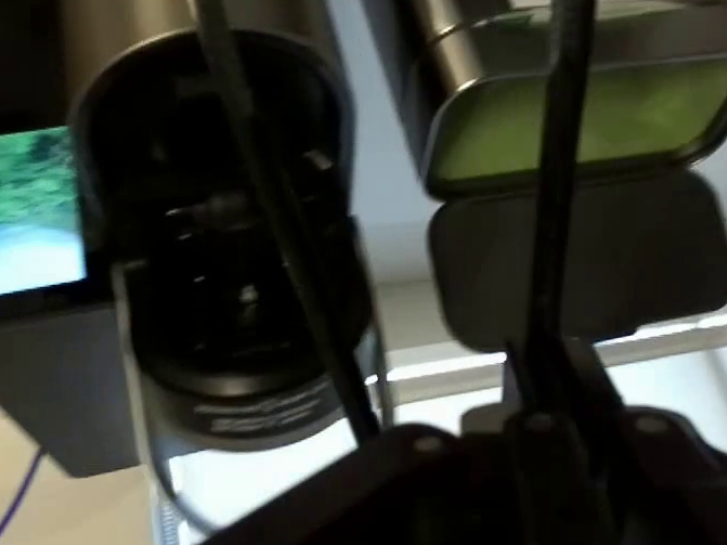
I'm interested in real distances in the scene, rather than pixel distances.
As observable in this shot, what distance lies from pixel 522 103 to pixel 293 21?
0.23 metres

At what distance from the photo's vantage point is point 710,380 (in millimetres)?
1127

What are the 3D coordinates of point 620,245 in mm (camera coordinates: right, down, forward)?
(199, -21, 609)

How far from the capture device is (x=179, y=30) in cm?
29.8

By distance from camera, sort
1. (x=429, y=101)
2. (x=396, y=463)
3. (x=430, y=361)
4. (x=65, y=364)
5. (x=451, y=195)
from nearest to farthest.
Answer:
(x=396, y=463) < (x=65, y=364) < (x=429, y=101) < (x=451, y=195) < (x=430, y=361)

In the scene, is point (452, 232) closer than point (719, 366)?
Yes

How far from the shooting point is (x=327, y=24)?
341 millimetres

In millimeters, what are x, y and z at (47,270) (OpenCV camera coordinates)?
(-149, -1, 384)

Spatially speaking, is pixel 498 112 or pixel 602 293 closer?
pixel 498 112

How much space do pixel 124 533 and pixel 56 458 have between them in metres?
0.47

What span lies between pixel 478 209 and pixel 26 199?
0.32 metres

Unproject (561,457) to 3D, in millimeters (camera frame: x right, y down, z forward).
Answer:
(29, 27, 114)

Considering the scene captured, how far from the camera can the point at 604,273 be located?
599 mm

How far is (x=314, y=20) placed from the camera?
0.33m

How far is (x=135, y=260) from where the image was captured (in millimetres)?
336

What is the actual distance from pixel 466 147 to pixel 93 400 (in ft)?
0.93

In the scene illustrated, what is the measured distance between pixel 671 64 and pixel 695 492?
0.47 meters

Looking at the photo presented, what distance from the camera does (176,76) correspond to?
1.023 ft

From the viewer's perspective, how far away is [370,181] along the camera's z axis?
91.2cm

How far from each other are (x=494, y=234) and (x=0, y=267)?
1.133ft

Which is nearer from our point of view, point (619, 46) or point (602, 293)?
point (619, 46)

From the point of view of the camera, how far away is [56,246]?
39.0 cm

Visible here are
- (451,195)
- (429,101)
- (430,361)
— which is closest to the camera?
(429,101)
